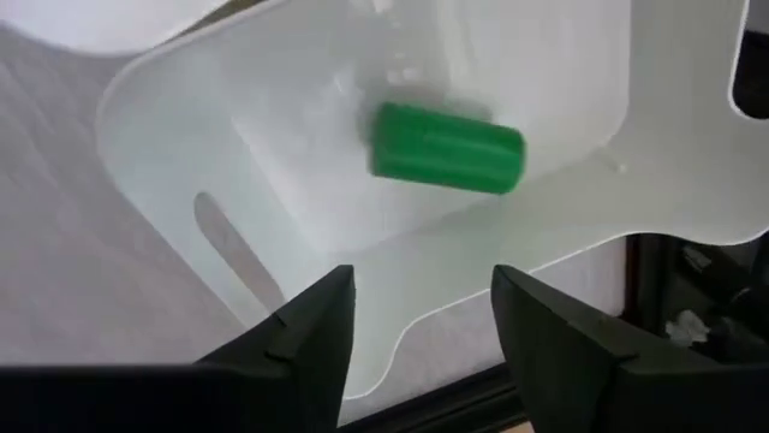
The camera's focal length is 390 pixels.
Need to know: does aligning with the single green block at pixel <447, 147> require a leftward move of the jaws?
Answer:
no
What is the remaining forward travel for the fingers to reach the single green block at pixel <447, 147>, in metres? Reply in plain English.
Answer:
Only counting the approach direction, the single green block at pixel <447, 147> is forward of the fingertip plane by 0.069 metres.
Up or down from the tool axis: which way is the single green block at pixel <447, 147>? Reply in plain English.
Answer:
To aim directly at the single green block at pixel <447, 147>, the end effector must shift, in its own frame, up.
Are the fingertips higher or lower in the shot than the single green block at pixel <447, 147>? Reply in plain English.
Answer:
The fingertips are lower in the shot.
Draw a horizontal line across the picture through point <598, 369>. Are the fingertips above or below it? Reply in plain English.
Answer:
In the picture, the fingertips are above point <598, 369>.
